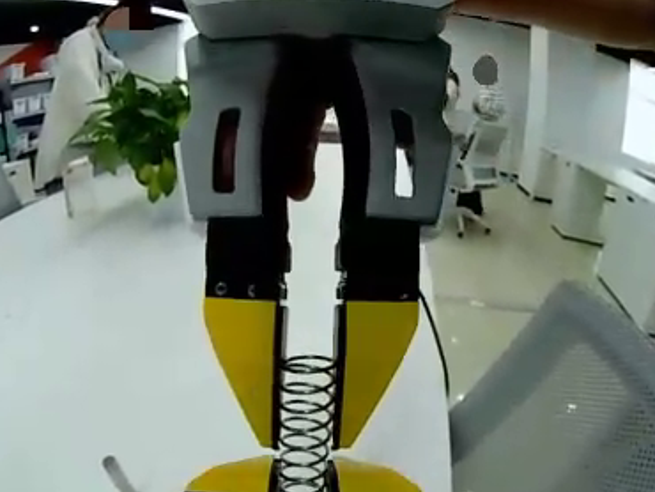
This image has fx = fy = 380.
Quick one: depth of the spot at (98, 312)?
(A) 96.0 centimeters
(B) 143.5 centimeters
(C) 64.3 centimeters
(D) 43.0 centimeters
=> D
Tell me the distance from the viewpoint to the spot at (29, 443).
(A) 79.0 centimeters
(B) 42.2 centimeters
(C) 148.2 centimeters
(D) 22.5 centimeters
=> D
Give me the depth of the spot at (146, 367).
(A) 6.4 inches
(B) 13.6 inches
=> B
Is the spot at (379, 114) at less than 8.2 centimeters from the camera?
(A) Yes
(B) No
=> B
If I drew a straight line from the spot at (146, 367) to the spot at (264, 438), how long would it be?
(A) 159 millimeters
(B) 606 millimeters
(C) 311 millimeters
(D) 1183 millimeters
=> C
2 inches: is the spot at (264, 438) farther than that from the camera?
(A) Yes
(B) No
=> A
